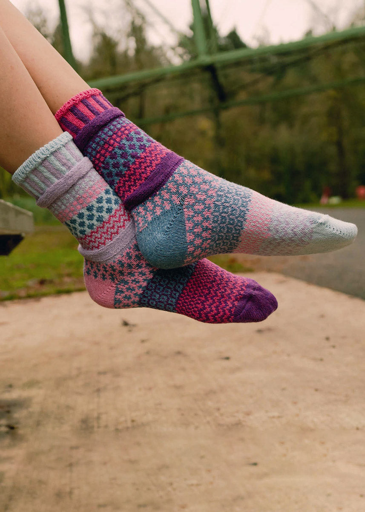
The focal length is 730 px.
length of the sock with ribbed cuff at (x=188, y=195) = 0.35m
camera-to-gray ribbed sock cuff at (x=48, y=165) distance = 0.77m
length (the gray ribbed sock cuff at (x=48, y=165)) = 0.07m
